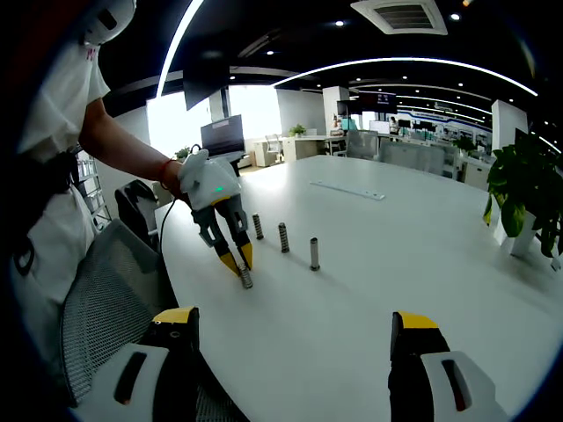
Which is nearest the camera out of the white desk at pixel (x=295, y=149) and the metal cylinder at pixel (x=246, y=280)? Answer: metal cylinder
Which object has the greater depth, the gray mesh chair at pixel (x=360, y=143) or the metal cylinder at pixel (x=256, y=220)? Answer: gray mesh chair
